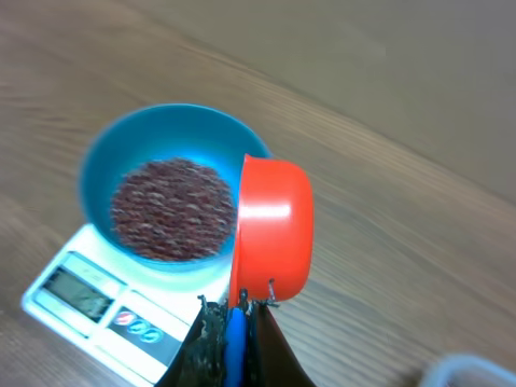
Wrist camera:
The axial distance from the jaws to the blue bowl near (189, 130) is 287 millimetres.
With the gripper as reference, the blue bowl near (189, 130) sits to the left.
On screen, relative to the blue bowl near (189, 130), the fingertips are lower.
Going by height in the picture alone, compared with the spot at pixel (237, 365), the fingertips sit higher.
